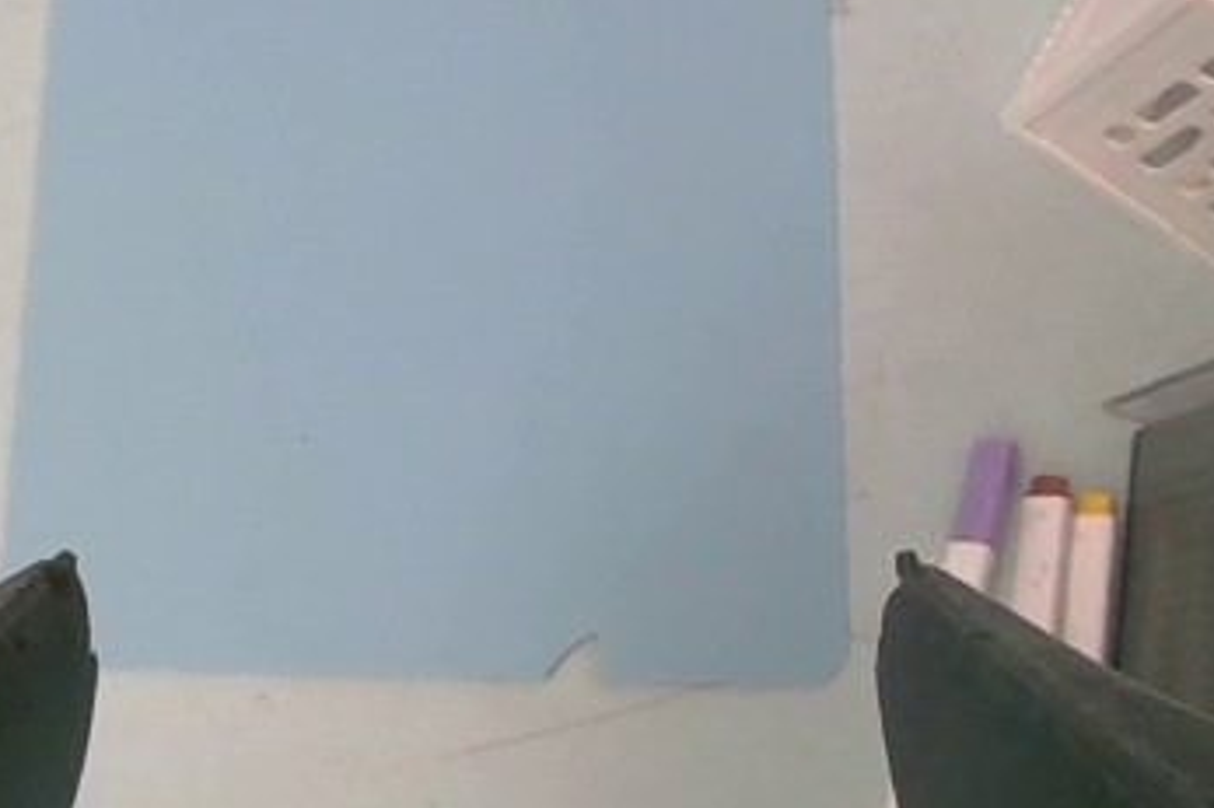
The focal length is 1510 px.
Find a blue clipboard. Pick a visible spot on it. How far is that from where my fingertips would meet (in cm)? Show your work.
Where the fingertips would meet: at (483, 591), depth ≈ 14.9 cm
Blue clipboard: at (428, 435), depth ≈ 39.4 cm
Ahead = object depth - fingertip depth = 39.4 - 14.9 = 24.5 cm
Right of the fingertips ≈ -1.7 cm
Down from the fingertips ≈ -1.3 cm
Straight-line distance = √(ahead² + right² + down²) = √(24.5² + (-1.7)² + (-1.3)²) = 24.6 cm
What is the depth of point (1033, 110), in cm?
42.7
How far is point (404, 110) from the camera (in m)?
0.411
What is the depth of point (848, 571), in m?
0.405
